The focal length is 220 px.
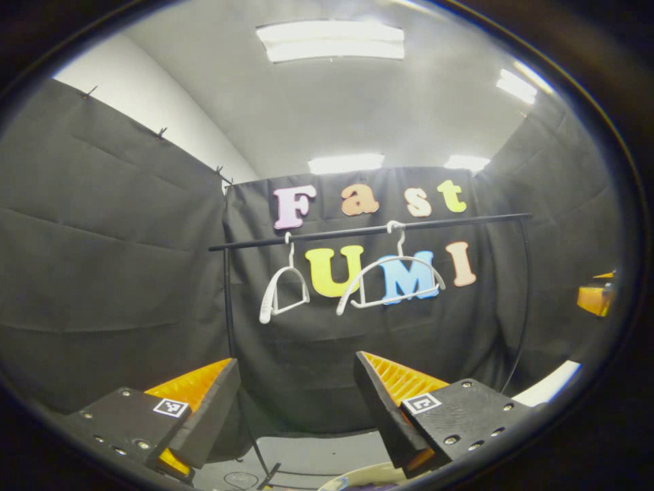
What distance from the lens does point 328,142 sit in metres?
2.606

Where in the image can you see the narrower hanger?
(283, 290)

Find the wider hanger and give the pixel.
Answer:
[390,281]

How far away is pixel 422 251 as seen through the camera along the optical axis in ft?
3.787

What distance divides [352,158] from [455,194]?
1.989 m

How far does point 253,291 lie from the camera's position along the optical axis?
1.134 meters

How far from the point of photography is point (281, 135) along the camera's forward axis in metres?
2.376

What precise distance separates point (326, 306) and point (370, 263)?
36.4cm

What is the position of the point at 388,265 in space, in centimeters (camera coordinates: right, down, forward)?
(34.3, 12.3, 116.7)

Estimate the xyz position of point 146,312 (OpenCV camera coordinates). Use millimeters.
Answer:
(-682, 303, 591)

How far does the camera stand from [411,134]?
2335 mm

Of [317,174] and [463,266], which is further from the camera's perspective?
[317,174]

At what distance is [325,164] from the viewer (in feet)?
9.728

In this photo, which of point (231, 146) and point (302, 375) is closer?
point (302, 375)

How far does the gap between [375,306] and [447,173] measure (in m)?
1.227

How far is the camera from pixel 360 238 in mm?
1257

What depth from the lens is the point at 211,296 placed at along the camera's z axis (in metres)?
1.038

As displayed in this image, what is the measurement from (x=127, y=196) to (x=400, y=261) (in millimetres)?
1396

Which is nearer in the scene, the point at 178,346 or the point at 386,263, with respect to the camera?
the point at 178,346
